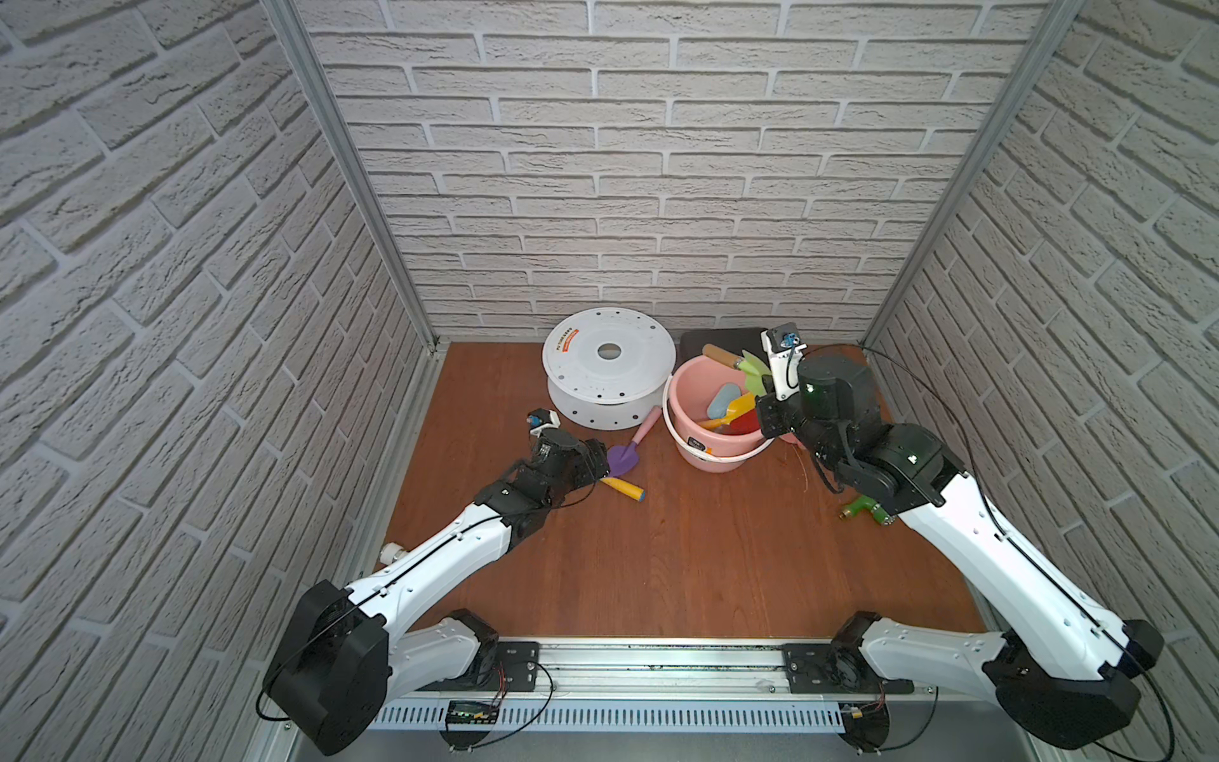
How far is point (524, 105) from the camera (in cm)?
82.0
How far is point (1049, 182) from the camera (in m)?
0.73
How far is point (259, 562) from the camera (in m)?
0.69
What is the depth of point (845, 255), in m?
1.06
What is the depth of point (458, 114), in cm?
83.2
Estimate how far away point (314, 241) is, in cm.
80.1
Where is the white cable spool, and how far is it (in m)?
(605, 369), 1.046 m
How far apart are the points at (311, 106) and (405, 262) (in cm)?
34.3
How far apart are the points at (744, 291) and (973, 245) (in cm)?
45.8
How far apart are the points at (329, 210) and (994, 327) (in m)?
1.24
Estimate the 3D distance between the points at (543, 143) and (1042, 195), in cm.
85.5
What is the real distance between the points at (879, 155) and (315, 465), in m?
1.19
